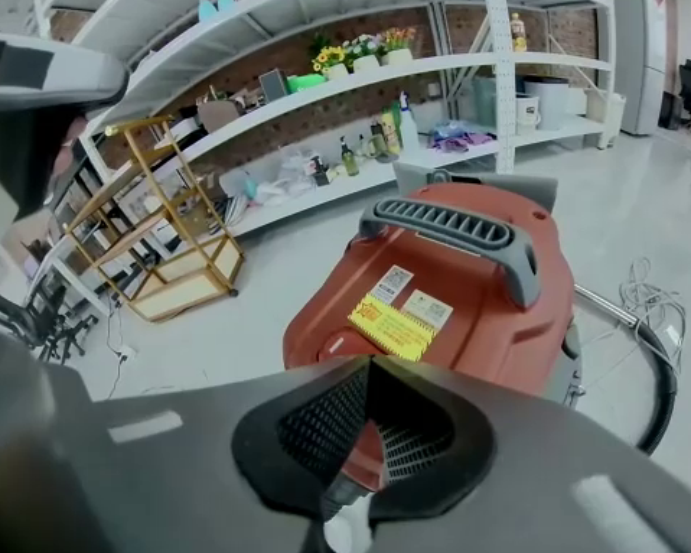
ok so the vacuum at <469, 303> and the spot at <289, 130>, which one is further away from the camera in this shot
spot at <289, 130>
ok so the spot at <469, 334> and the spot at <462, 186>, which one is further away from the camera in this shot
spot at <462, 186>
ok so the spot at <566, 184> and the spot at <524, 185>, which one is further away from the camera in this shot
spot at <566, 184>
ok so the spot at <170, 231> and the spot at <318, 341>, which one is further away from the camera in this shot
spot at <170, 231>
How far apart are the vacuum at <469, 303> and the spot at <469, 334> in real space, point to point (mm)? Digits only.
21
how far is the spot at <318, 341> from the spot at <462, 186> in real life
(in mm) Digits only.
202
